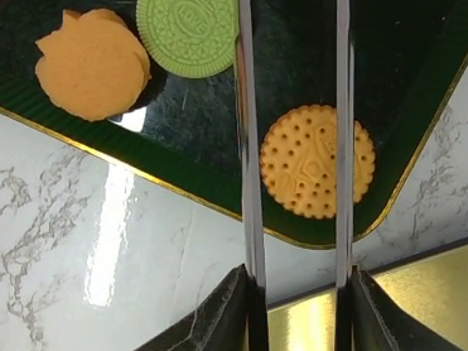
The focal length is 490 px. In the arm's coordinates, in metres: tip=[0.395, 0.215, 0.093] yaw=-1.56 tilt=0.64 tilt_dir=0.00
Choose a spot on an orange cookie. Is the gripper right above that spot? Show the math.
Orange cookie: pixel (93, 71)
Where the gripper would land: (298, 233)
Error right in the picture: about -0.078 m
Error up in the picture: about 0.066 m
Picture right, in the arm's axes = (cos(yaw), sin(yaw)) = (cos(-1.56), sin(-1.56)) = (0.011, -1.000)
Picture up, in the arm's axes = (-sin(yaw), cos(yaw)) = (1.000, 0.011)
Move = error right * picture right + error up * picture up = -0.078 * (0.011, -1.000) + 0.066 * (1.000, 0.011) = (0.065, 0.079) m
Target = tip + move = (0.395, 0.215) + (0.065, 0.079) = (0.460, 0.294) m
Distance to move = sqrt(0.065^2 + 0.079^2) = 0.102 m
Lined up (within 0.02 m)? 0.102 >= 0.02, so no
